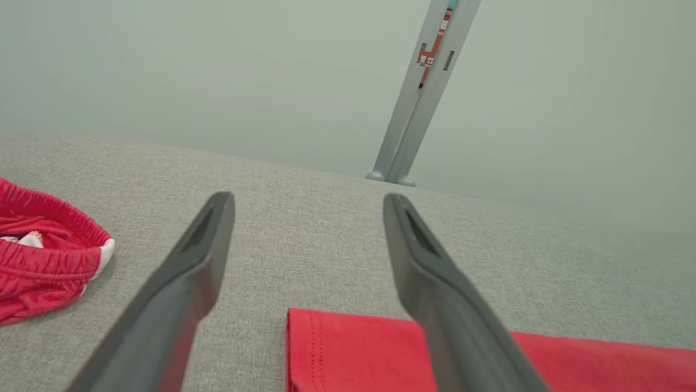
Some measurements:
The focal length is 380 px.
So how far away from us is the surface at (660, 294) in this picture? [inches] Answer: I'd estimate 16.2 inches.
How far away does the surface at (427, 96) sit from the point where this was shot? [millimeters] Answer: Estimated at 719 millimeters.
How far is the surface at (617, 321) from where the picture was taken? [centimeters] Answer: I'd estimate 34.4 centimeters.
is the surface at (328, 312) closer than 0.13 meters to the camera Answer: no
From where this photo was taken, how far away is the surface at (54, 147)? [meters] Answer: Close to 0.340 meters.
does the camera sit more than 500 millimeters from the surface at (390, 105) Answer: yes
